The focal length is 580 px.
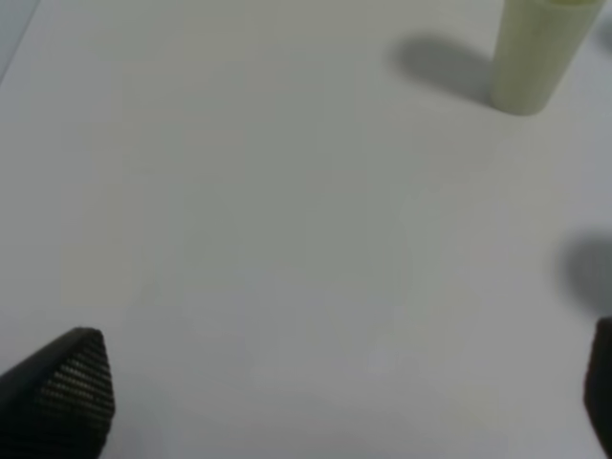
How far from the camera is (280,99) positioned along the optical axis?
0.482 m

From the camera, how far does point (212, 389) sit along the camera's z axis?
12.87 inches

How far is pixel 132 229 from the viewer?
39.9cm

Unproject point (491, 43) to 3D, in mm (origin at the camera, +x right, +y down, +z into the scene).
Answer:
(165, -161, 517)

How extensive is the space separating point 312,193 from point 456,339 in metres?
0.144

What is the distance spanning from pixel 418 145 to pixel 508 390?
0.645 ft

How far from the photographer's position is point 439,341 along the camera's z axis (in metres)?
0.342

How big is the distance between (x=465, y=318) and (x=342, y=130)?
181 millimetres

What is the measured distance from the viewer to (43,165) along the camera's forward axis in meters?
0.439

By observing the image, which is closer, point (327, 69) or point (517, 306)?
point (517, 306)

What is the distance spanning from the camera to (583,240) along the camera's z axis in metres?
0.386

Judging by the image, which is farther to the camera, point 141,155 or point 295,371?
point 141,155

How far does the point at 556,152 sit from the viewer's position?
1.435 ft

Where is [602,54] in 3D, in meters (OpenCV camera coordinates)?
(0.256, -0.148, 0.505)

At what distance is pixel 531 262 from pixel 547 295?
0.025 metres

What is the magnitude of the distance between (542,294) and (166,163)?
27.7 cm

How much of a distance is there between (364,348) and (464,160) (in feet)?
0.571

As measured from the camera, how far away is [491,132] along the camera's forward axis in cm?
45.2

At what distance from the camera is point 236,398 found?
0.323 meters

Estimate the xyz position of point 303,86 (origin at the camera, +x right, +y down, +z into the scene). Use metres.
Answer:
(-0.001, -0.118, 0.492)

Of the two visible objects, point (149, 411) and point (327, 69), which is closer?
point (149, 411)
